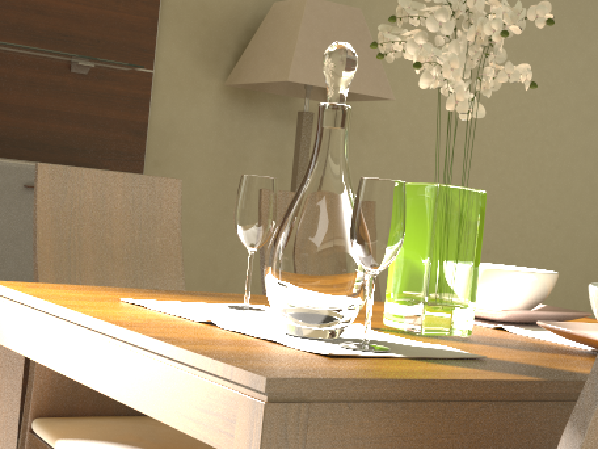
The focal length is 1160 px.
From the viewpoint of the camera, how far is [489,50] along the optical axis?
5.53m

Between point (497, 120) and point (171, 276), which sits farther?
point (497, 120)

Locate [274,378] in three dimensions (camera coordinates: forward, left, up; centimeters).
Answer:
(127, 3, -17)

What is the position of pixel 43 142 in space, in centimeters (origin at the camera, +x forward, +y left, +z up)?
(436, 95, 30)

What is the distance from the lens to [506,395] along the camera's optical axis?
4.82 feet

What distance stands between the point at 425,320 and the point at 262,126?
10.1 feet

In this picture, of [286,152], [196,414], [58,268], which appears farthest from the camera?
[286,152]

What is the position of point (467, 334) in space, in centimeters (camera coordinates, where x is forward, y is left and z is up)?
(195, -28, -19)

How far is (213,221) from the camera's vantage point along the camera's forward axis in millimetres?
4807

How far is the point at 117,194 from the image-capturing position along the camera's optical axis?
268cm

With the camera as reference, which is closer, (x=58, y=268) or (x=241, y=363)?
(x=241, y=363)

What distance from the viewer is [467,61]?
1.96m

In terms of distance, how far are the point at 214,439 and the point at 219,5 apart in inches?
141

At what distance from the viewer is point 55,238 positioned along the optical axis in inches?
101

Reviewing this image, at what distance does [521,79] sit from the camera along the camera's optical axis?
198 centimetres

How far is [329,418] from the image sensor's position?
52.0 inches

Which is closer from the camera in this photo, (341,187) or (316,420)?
(316,420)

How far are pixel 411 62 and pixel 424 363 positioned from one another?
3.88 metres

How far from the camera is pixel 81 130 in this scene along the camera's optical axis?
4438 mm

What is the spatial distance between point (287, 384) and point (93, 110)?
333 centimetres

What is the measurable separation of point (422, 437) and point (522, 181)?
14.6ft

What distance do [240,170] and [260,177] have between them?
2885 millimetres

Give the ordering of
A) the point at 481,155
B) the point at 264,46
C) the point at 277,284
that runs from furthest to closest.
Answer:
1. the point at 481,155
2. the point at 264,46
3. the point at 277,284
